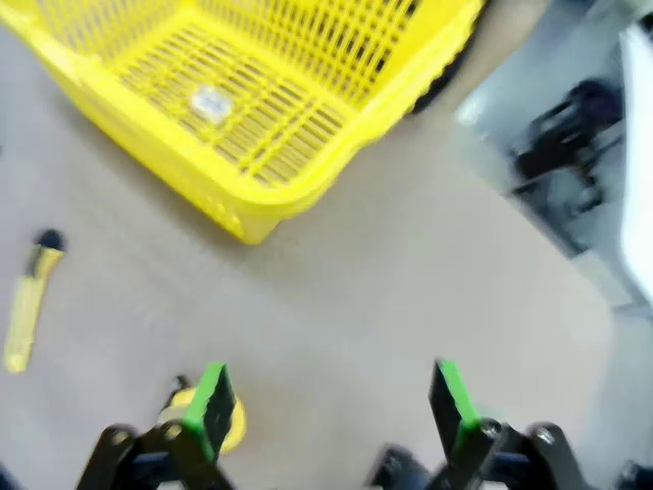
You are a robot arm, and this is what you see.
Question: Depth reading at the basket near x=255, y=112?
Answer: about 369 mm

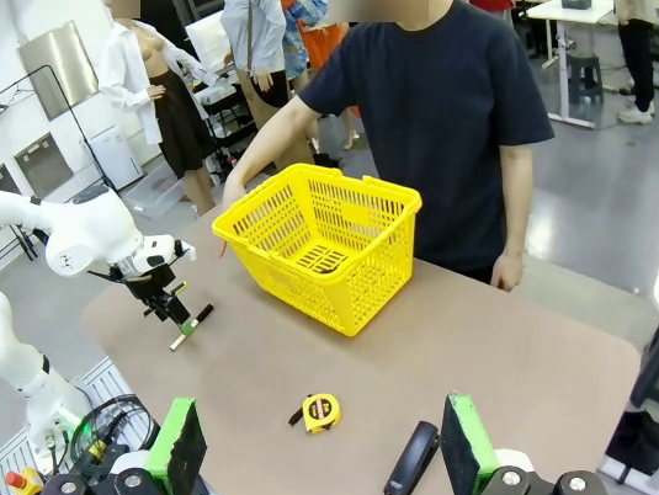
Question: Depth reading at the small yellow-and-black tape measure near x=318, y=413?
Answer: about 673 mm

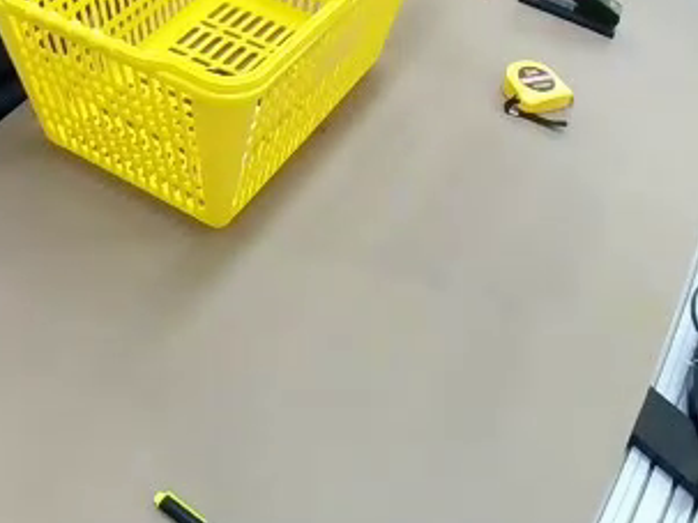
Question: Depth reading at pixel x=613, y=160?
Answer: about 792 mm

